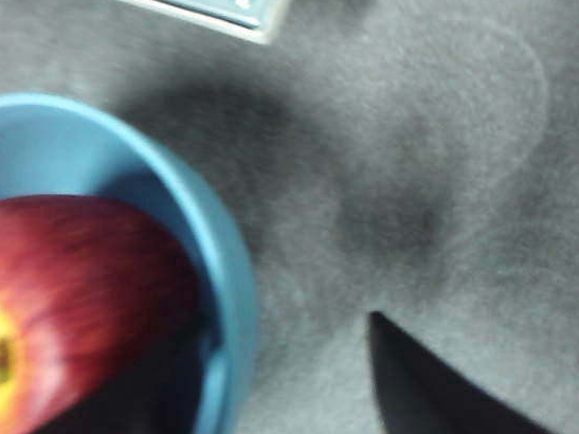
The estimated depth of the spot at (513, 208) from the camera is 13.6 centimetres.
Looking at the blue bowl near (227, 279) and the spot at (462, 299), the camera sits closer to the blue bowl near (227, 279).
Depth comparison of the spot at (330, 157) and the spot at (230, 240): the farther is the spot at (330, 157).
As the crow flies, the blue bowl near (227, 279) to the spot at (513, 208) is 8.6 centimetres.
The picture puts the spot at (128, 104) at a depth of 17.4 centimetres.
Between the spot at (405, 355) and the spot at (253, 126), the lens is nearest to the spot at (405, 355).
